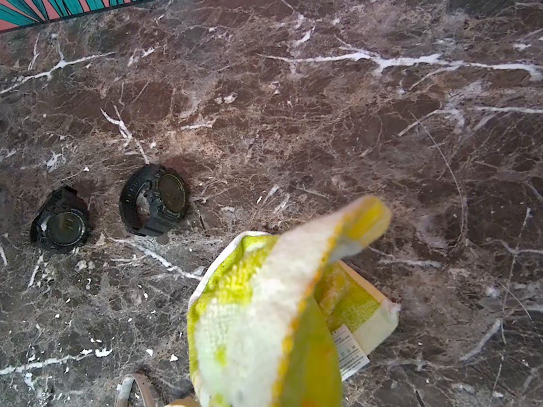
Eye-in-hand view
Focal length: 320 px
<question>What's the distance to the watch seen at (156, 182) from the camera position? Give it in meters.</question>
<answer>0.321 m</answer>
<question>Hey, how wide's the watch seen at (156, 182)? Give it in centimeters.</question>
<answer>7.7 cm</answer>
